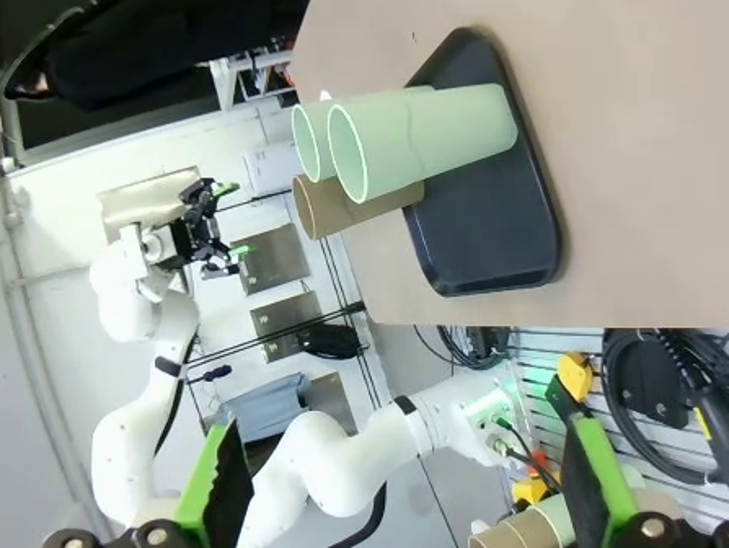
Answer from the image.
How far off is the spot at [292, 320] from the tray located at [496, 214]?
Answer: 3.65m
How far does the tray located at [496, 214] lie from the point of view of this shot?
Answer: 0.61m
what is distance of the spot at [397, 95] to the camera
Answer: 0.49m
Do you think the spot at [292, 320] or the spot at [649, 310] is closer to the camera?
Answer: the spot at [649, 310]
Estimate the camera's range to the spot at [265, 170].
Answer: 4.29m
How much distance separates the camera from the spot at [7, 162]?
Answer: 3.78m
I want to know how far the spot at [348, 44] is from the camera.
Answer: 0.86m
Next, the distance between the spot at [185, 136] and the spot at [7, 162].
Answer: 1.38m
